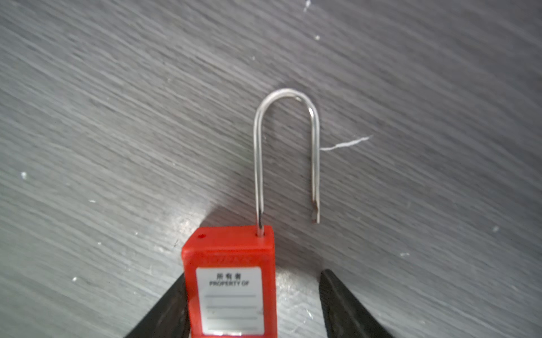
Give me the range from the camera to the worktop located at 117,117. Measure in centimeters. Looks like 9.0cm.
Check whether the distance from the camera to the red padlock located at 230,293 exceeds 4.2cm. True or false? True
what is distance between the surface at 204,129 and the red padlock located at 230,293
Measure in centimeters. Estimated: 6.7cm.
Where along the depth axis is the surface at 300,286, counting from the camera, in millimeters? I'd say 101mm.
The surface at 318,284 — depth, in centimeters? Roughly 10.0cm.
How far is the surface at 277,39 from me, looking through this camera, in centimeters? It's 8.1cm away.
